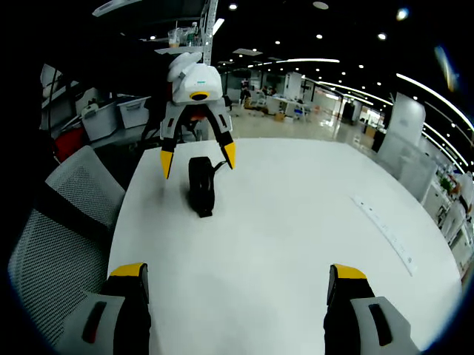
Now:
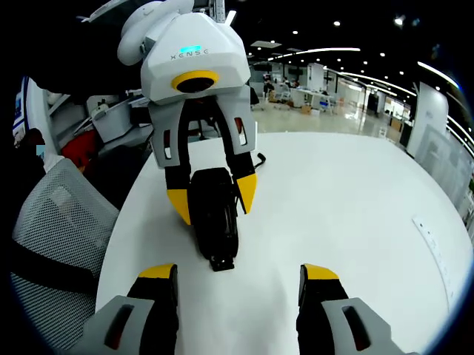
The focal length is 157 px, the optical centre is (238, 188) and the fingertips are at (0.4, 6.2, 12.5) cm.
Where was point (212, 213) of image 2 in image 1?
[202, 184]
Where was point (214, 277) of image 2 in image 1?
[198, 225]
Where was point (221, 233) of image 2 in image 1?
[205, 190]
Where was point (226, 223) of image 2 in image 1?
[208, 184]
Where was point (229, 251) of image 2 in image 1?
[209, 205]
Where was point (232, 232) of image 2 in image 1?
[212, 189]
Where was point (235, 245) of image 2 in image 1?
[212, 200]
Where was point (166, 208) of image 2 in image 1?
[163, 185]
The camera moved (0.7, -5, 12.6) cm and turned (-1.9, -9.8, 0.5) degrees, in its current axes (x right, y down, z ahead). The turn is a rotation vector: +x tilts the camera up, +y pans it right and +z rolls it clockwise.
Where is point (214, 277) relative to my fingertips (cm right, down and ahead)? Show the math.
Same point in image 1: (198, 225)
Lens distortion: too large to triangulate
Depth ≈ 15.5 cm
Right of the camera ≈ -2.7 cm
Down from the camera ≈ 10.0 cm
Offset = (right, down, depth) - fingertips = (-2.7, 10.0, 15.5) - (0.4, 6.2, 12.5) = (-3.1, 3.8, 3.0) cm
Is that point where the fingertips would close? no
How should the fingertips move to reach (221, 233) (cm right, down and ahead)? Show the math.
Same point in image 1: (205, 190)
Lens distortion: small
Without the rotation = (205, 190) rotated by (1.9, 9.8, -0.5) degrees = (232, 185)
Parallax in y = 185 - 233 = -48 px
Pixels from centre = 185 - 188 = -3 px
Depth = (focal length · move down - pixels from centre · move ahead) / parallax = (157 · (-5) - (-3) · 12.6) / (-48) = (-785 - (-37.8)) / (-48) = -747.2 / (-48) = 15.6 cm
Right of the camera ≈ -1.8 cm
Down from the camera ≈ 4.6 cm
Offset = (right, down, depth) - fingertips = (-1.8, 4.6, 15.6) - (0.4, 6.2, 12.5) = (-2.2, -1.6, 3.1) cm
Is that point where the fingertips would close? no
